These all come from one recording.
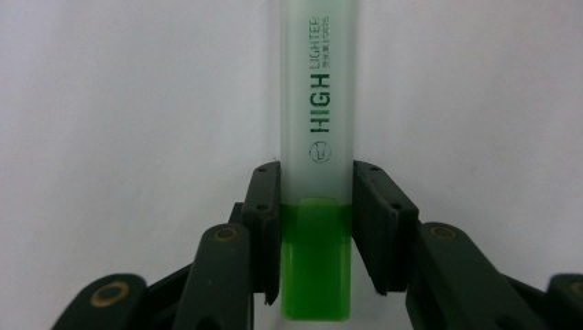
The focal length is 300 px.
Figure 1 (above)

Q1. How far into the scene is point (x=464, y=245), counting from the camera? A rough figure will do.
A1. Approximately 6 centimeters

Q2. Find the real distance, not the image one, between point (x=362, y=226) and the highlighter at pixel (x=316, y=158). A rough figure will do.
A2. Approximately 2 centimeters

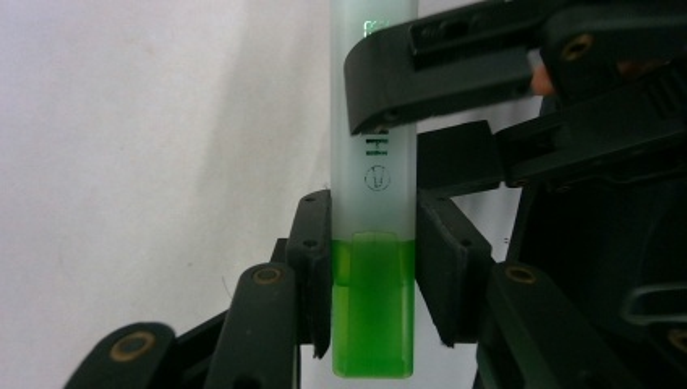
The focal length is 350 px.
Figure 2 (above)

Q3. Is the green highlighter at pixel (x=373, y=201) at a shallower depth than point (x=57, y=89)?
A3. Yes

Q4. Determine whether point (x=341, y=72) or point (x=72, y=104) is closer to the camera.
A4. Point (x=341, y=72)

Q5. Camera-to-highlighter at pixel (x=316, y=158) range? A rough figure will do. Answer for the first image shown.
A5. Approximately 8 centimeters

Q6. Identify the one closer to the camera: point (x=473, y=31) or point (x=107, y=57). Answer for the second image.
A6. Point (x=473, y=31)

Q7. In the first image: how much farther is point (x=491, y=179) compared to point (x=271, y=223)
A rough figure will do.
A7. Approximately 4 centimeters

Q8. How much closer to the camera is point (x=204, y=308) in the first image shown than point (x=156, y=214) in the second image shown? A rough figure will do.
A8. 10 centimeters

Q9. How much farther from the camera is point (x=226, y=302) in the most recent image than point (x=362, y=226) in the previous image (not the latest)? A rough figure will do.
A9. 7 centimeters

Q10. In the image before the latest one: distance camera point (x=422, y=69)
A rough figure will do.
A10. Approximately 11 centimeters

